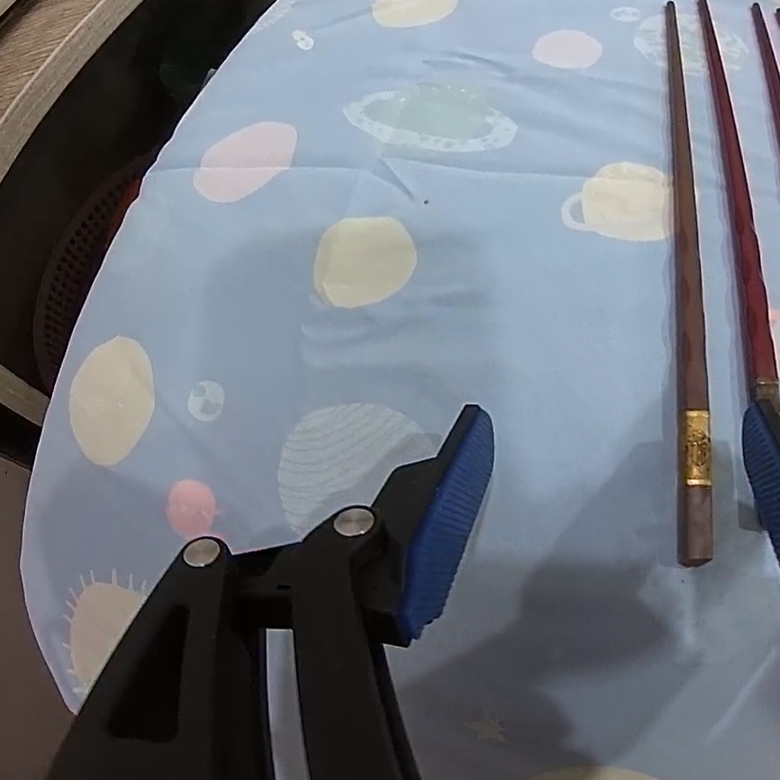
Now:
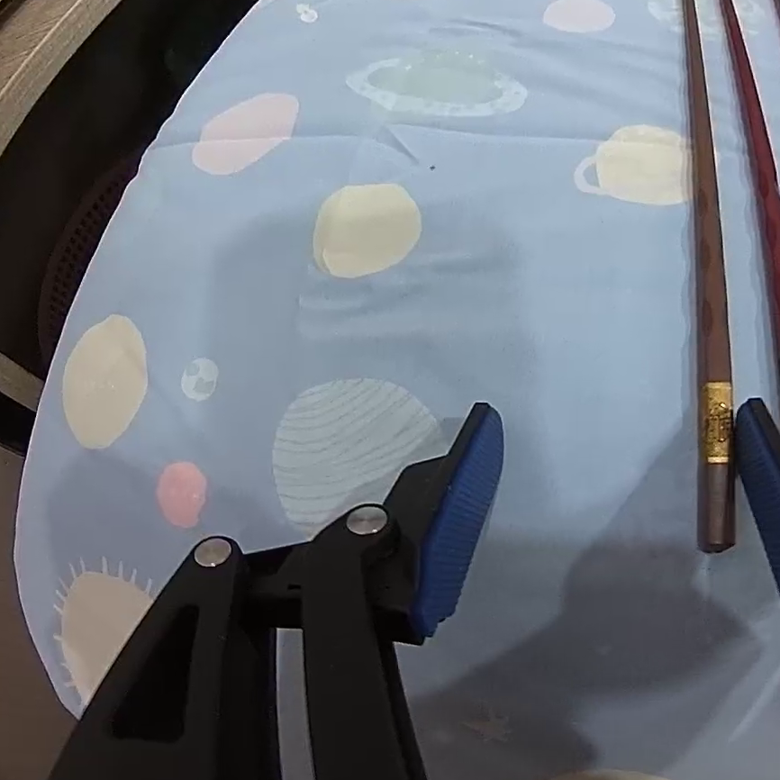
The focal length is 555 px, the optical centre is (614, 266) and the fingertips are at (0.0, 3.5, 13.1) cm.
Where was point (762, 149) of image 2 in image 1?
[739, 185]
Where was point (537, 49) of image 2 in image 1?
[527, 85]
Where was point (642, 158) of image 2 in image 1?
[626, 195]
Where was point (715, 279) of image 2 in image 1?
[693, 313]
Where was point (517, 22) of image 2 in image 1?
[508, 57]
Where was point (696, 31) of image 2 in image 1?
[680, 67]
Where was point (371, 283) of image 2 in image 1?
[370, 313]
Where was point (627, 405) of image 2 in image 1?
[608, 432]
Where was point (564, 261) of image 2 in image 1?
[551, 295]
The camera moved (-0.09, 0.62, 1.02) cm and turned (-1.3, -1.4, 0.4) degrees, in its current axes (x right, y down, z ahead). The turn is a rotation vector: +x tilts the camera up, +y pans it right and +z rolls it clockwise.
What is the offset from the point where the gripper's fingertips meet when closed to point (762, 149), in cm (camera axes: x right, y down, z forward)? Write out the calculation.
In image 1: (739, 185)
Lens distortion: too large to triangulate
Depth ≈ 17.1 cm
Right of the camera ≈ 4.7 cm
Down from the camera ≈ -3.8 cm
Offset = (right, down, depth) − fingertips = (4.7, -3.8, 17.1) − (0.0, 3.5, 13.1) = (4.7, -7.3, 4.0) cm
Would closing now pinch that exact spot? no
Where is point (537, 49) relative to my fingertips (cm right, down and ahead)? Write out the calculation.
In image 1: (527, 85)
Lens distortion: too large to triangulate
Depth ≈ 19.8 cm
Right of the camera ≈ -3.0 cm
Down from the camera ≈ -8.2 cm
Offset = (right, down, depth) − fingertips = (-3.0, -8.2, 19.8) − (0.0, 3.5, 13.1) = (-3.0, -11.7, 6.7) cm
Would closing now pinch that exact spot? no
